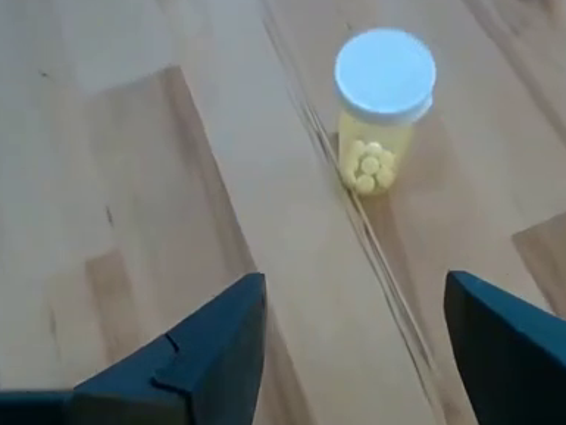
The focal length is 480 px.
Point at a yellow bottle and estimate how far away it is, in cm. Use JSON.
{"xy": [385, 66], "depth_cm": 12.3}
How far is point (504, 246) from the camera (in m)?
0.168
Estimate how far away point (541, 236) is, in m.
0.169
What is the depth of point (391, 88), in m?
0.121
